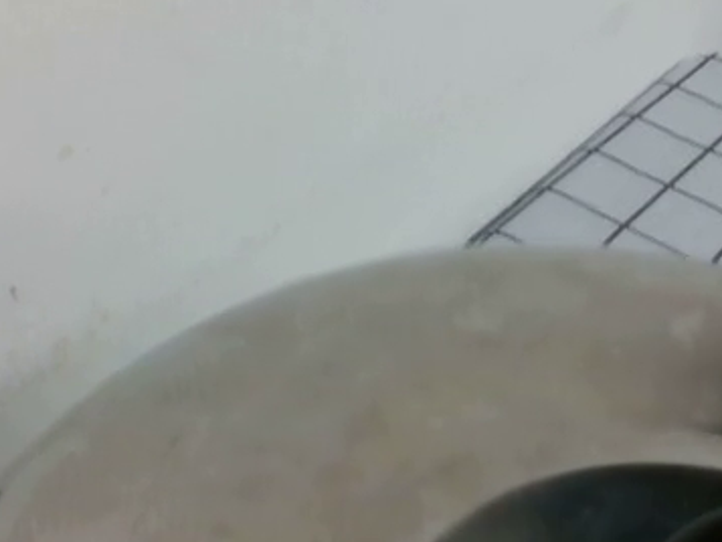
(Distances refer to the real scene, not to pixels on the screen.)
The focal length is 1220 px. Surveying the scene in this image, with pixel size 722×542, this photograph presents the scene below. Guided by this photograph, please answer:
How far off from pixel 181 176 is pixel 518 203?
0.250 m

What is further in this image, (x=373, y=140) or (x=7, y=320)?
(x=373, y=140)

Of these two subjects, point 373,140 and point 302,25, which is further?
point 373,140

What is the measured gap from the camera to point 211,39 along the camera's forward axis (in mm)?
306

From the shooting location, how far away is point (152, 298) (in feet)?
1.068

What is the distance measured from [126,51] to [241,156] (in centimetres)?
6.4

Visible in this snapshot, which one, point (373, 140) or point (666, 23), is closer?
point (373, 140)

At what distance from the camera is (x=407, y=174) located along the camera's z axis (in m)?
0.437

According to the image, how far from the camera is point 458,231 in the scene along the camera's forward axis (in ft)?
1.640

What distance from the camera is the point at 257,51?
1.069ft

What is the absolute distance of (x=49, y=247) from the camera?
0.923ft

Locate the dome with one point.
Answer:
(233, 500)

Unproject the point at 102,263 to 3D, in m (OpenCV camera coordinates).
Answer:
(-0.064, -0.002, 0.301)

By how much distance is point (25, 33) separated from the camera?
0.251 metres

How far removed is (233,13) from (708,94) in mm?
406

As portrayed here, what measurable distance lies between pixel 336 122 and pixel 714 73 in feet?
1.191

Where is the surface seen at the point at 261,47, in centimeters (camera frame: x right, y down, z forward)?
(-2.6, -5.9, 32.7)

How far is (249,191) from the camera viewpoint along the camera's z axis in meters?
0.348
